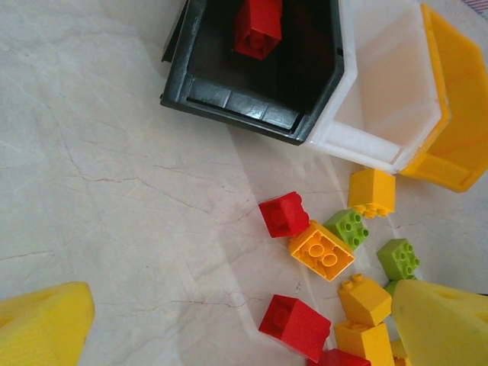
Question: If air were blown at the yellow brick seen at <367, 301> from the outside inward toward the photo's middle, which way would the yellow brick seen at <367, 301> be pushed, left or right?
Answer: left

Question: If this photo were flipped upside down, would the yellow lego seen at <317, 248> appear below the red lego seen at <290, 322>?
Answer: yes

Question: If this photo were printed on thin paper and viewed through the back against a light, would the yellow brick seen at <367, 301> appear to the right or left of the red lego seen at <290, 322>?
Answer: left

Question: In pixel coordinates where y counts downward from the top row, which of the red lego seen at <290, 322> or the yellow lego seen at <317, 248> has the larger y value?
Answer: the red lego

